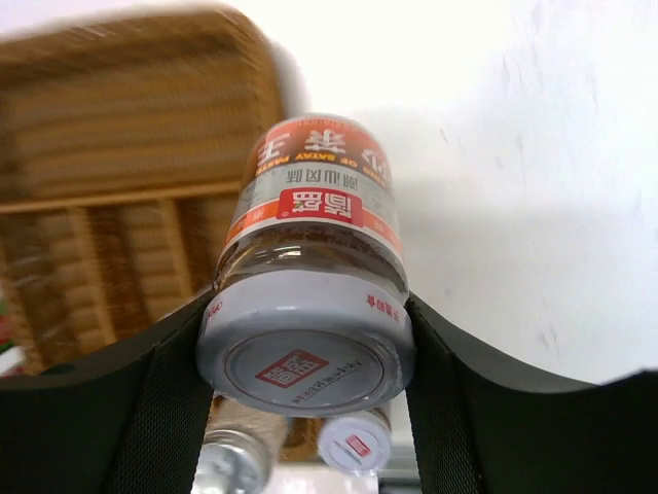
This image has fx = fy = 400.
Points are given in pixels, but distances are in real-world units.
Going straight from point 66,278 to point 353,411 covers 16.4 inches.
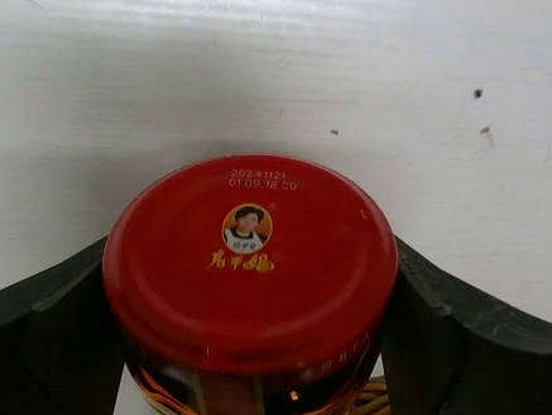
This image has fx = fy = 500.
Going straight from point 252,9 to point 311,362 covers 4.9 inches.
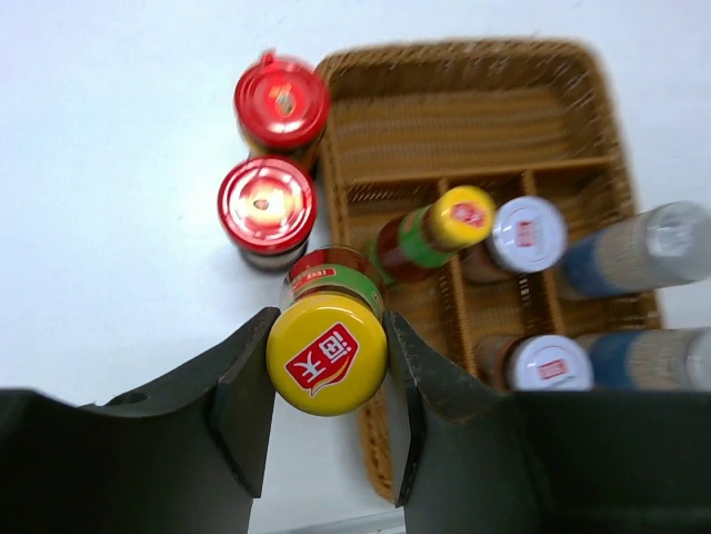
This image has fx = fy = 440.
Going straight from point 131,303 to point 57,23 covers 11.3 inches.
